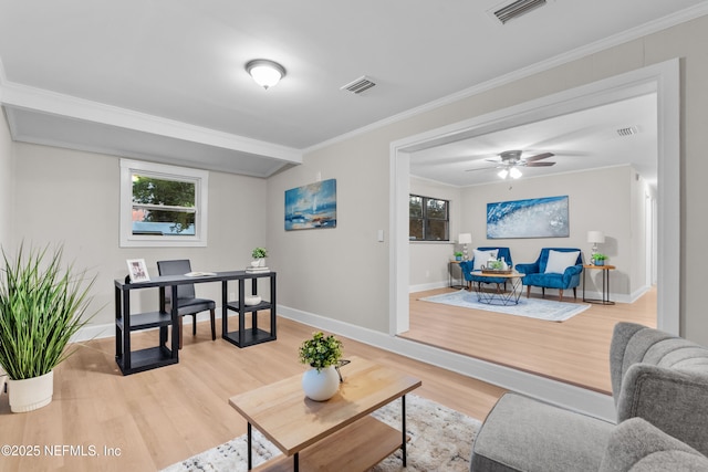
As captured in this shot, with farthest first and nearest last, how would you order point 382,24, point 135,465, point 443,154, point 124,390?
point 443,154
point 124,390
point 382,24
point 135,465

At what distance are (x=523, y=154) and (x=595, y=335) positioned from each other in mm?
2845

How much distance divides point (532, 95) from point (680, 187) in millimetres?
1142

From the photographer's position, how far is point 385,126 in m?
3.69

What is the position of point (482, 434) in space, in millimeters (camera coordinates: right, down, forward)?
(498, 770, 1274)

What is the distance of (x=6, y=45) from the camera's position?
2.23 m

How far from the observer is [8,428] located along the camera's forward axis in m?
2.03

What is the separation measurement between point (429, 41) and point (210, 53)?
154 cm

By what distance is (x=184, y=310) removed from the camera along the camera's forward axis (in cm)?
360

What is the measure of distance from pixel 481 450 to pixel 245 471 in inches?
47.1

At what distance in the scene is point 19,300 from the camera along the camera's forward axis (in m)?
2.20

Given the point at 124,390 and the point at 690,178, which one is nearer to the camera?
the point at 690,178

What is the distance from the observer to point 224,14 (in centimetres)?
196

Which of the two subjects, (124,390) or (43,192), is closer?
(124,390)

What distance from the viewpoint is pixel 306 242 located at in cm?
475

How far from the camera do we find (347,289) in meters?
4.12

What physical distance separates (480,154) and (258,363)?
4426 mm

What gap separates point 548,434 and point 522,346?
2351 mm

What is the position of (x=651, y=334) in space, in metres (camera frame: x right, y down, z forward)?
(1.17, 0.39, 1.29)

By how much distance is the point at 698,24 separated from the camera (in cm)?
191

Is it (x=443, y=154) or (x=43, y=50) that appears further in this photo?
(x=443, y=154)

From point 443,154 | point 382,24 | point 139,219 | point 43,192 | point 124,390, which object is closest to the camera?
point 382,24

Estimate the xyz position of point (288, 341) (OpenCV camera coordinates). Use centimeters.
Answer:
(-77, 124, 387)
